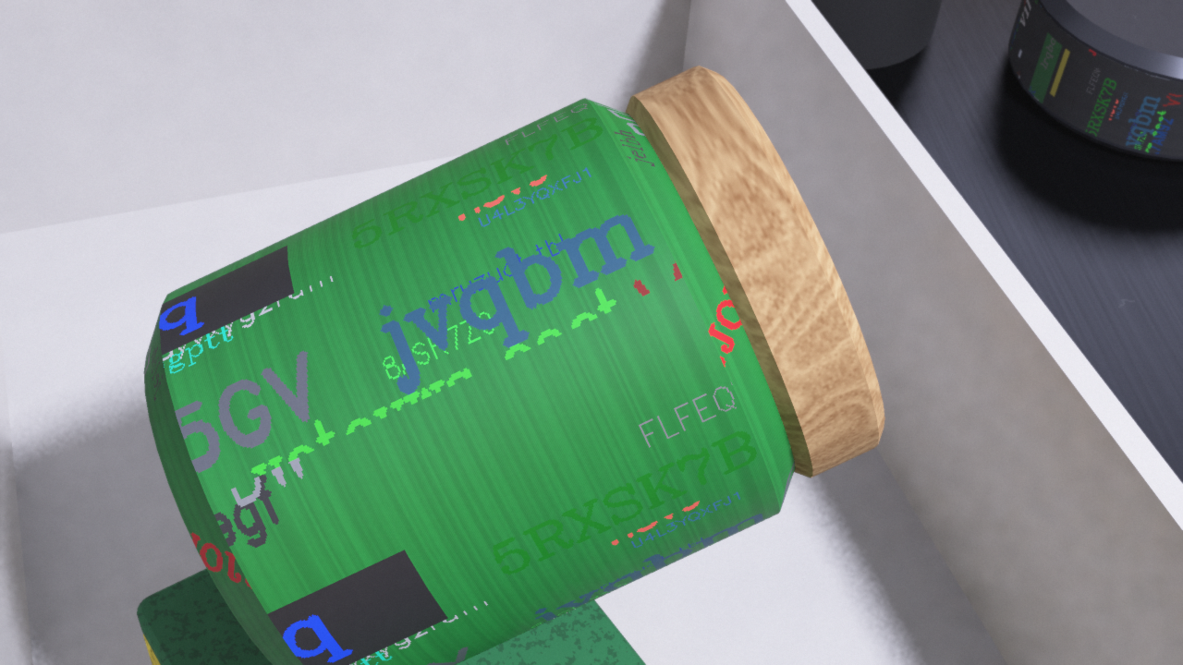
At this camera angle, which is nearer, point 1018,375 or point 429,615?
point 429,615

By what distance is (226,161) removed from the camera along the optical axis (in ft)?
1.252

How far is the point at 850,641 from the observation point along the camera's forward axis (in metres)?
0.304

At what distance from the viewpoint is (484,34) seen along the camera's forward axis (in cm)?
38.0

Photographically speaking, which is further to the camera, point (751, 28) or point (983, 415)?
point (751, 28)

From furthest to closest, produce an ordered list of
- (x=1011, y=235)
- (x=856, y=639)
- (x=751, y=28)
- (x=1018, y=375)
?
(x=1011, y=235) → (x=751, y=28) → (x=856, y=639) → (x=1018, y=375)

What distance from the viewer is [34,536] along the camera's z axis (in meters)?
0.311

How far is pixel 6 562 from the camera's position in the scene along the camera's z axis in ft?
0.927

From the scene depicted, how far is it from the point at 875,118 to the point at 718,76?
3.94 inches

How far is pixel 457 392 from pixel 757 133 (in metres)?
0.056

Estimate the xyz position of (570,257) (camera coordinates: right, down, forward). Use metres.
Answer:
(-0.003, -0.010, 0.200)

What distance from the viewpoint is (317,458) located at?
19.8 cm

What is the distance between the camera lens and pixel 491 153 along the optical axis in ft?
0.715

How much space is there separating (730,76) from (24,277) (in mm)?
186

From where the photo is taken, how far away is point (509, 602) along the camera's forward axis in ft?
0.692

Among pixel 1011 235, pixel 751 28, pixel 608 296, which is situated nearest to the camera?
pixel 608 296

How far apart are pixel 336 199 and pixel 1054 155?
20.7cm

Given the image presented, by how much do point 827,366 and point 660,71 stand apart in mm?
219

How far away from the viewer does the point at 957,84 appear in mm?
448

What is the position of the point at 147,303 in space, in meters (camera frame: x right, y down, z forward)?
(-0.109, -0.007, 0.360)

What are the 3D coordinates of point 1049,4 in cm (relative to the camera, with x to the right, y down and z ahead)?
(13.3, -9.5, 42.3)

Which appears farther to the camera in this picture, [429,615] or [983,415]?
[983,415]
